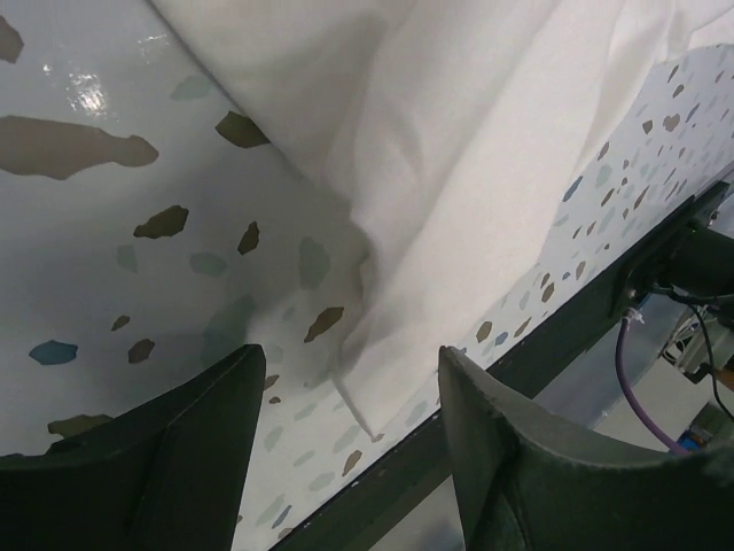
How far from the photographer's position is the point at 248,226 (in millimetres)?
127

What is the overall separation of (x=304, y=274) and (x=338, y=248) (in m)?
0.01

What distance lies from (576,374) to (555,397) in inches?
1.47

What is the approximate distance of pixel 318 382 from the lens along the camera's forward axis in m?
0.19

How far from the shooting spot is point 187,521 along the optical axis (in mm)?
86

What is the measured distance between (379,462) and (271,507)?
78 mm

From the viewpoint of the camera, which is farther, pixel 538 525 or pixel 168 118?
pixel 168 118

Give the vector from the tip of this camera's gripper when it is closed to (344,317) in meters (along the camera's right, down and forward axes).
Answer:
(-0.004, -0.009, 0.031)

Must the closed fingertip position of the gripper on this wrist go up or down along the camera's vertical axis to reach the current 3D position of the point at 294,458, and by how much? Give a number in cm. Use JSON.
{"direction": "down", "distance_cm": 6.1}

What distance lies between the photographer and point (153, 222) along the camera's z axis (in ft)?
0.36

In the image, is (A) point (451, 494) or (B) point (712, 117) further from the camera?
(A) point (451, 494)

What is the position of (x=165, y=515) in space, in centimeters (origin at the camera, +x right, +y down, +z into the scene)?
(-3.6, 4.1, 7.7)

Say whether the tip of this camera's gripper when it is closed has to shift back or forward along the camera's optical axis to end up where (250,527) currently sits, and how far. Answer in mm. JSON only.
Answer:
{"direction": "forward", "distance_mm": 72}

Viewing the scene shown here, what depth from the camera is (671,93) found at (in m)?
0.27

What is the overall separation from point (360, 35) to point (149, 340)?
10.2cm

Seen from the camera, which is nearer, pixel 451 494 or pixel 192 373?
pixel 192 373

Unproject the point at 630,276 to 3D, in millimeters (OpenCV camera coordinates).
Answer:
(229, -3, 396)

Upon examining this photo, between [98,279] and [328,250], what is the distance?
0.07 meters

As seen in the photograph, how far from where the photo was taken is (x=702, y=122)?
34.1 centimetres

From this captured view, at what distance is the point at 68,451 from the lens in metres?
0.07

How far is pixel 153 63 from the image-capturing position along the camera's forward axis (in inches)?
3.59

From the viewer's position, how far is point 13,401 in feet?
0.36

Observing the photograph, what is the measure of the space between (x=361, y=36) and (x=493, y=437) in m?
0.10

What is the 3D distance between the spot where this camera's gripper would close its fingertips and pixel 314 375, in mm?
45

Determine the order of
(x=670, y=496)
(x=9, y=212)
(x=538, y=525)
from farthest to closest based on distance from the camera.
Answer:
1. (x=9, y=212)
2. (x=538, y=525)
3. (x=670, y=496)

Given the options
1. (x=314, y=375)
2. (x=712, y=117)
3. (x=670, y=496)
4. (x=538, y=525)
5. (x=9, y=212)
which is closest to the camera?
(x=670, y=496)

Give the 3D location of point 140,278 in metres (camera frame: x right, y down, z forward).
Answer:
(-0.060, 0.000, 0.114)
